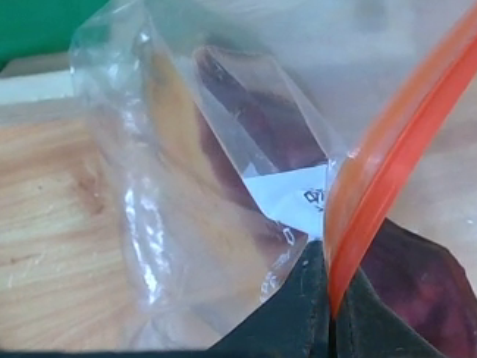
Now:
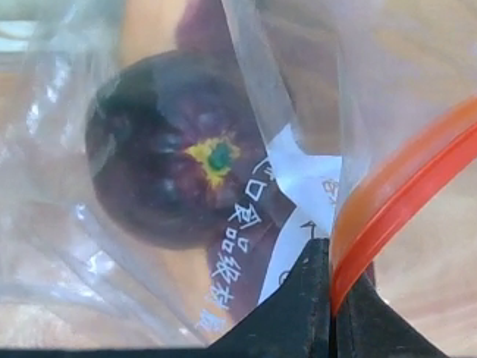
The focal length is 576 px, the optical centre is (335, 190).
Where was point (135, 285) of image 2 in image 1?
hidden
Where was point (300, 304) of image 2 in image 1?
on the gripper
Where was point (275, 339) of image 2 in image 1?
on the gripper
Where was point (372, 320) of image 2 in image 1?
on the gripper
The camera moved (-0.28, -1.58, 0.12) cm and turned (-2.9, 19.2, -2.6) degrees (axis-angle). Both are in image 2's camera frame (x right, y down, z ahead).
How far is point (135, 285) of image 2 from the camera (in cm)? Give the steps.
Same point in image 1: hidden, so can't triangulate
Depth by eye ≈ 33.5 cm
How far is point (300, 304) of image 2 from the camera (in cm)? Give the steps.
Same point in image 1: it moves with the camera, so can't triangulate
Depth by eye ≈ 10.2 cm
